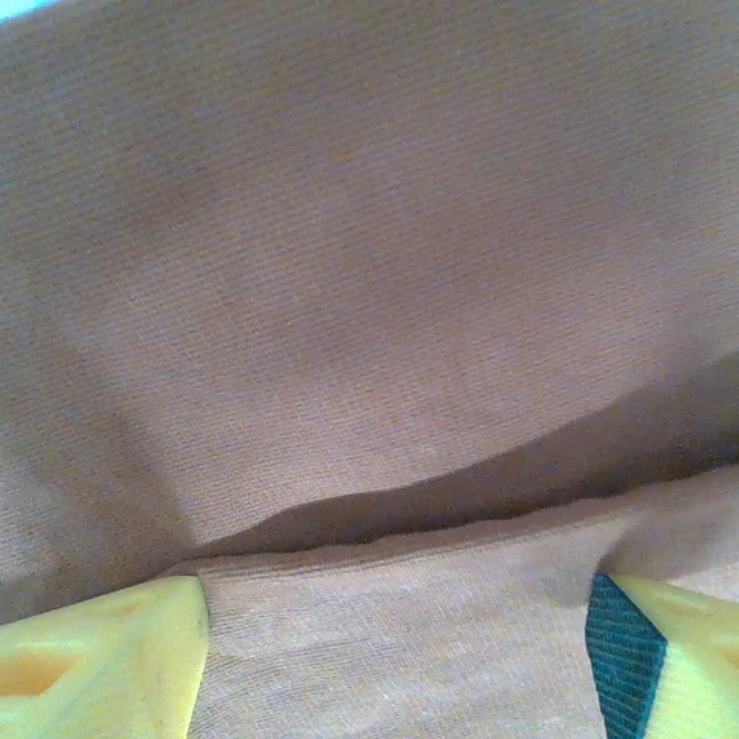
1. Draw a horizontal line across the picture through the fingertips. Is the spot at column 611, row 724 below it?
yes
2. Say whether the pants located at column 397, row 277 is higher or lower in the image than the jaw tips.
higher
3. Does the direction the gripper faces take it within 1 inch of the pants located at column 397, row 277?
no
